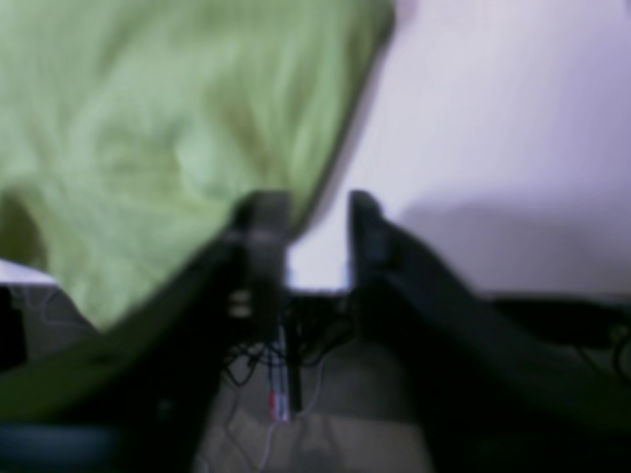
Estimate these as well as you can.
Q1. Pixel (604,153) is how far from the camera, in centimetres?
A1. 13.4 centimetres.

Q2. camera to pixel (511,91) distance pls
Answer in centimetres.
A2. 13.9 centimetres.

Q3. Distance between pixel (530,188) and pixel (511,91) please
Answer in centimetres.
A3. 3.8 centimetres.

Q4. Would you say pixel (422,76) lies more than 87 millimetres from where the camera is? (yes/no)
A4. Yes.

